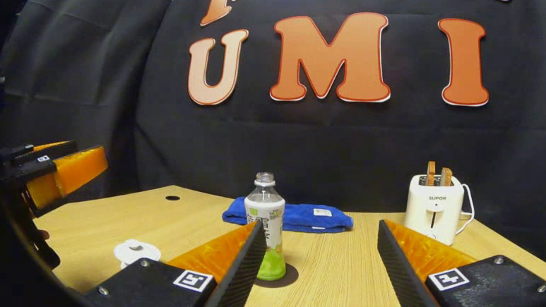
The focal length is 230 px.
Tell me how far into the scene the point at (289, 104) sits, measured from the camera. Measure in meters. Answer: Approx. 0.628 meters.
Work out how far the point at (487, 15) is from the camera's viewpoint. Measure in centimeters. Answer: Approx. 30.6 centimeters.
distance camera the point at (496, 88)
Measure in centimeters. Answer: Approx. 35.2 centimeters.
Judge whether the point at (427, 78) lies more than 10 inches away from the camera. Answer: Yes.
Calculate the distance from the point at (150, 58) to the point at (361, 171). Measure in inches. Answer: Approx. 44.1 inches.
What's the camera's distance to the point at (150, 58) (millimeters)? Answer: Approx. 939 millimeters.
